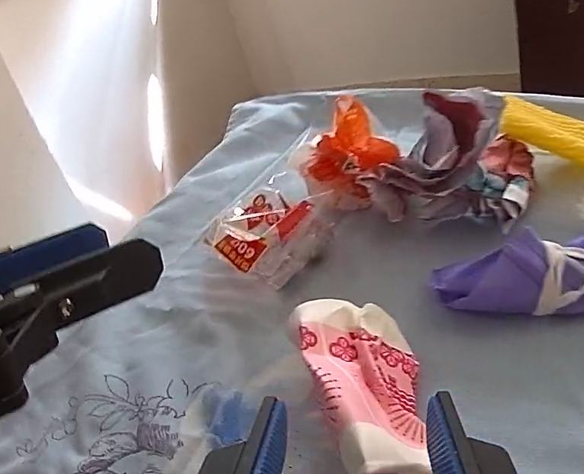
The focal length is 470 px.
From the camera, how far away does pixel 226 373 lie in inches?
8.90

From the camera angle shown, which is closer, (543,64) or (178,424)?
(178,424)

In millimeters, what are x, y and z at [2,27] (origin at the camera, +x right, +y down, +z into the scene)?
(-660, -481, 833)

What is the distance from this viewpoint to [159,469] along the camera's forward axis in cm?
19.0

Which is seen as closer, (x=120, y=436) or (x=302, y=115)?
(x=120, y=436)

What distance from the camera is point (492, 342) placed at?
190 mm

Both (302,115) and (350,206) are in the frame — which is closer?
(350,206)

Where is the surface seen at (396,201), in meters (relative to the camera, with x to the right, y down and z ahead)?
(0.057, -0.020, 0.253)

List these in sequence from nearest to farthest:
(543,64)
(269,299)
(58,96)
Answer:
(269,299) → (543,64) → (58,96)

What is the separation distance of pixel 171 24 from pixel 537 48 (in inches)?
43.41

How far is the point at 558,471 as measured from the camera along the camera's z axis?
13.6cm

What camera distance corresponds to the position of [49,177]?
777 mm

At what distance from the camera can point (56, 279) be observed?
0.441ft

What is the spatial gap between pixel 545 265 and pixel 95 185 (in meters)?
1.153

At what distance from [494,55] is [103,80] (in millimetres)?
1162

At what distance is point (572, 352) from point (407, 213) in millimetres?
133

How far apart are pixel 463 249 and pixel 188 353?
0.518ft

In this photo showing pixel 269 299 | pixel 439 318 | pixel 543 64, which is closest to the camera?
pixel 439 318

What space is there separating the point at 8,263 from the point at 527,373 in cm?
22.6

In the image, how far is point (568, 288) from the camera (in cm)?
18.0

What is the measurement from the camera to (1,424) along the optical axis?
240 millimetres

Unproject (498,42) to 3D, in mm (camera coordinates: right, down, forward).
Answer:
(624, -634, 1297)

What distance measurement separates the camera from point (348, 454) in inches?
4.97
